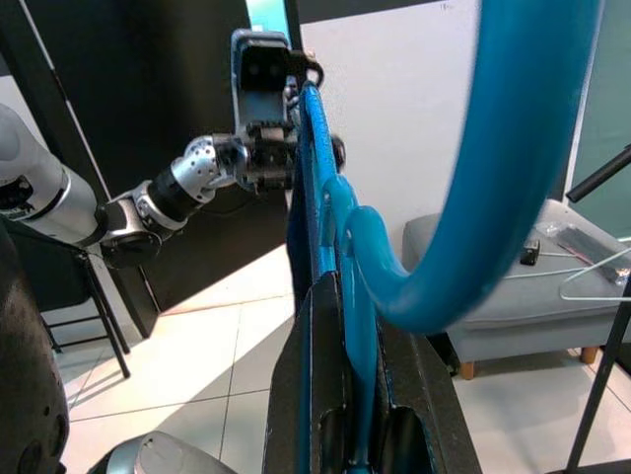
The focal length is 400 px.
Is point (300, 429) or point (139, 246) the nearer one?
point (300, 429)

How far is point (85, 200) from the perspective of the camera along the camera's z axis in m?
0.379

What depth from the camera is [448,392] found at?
6.7 centimetres

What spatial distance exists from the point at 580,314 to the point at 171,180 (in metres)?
0.932

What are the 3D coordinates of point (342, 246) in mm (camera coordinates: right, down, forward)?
(5, 3, 72)

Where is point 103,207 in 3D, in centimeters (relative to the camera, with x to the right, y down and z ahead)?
(-21.6, -2.0, 41.1)

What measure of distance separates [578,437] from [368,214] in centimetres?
98.2

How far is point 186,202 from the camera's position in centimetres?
41.9

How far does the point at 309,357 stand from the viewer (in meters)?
0.069

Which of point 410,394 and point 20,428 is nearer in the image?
point 410,394

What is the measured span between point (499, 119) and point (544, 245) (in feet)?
3.865

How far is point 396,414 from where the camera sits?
0.206 feet

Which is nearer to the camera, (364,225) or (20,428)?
(364,225)

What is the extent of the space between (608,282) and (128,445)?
1.045m

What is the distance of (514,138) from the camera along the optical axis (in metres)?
0.051

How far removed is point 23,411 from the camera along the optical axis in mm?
259

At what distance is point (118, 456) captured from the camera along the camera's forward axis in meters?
0.341

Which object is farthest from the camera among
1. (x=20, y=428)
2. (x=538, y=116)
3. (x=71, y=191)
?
(x=71, y=191)

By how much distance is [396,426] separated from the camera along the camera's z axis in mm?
64

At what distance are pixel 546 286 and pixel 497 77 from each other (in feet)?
3.410

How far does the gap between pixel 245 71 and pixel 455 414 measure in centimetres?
30.1

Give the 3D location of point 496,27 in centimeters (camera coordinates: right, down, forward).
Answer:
(2.4, -2.6, 5.1)

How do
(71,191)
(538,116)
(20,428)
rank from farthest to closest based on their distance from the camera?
(71,191), (20,428), (538,116)
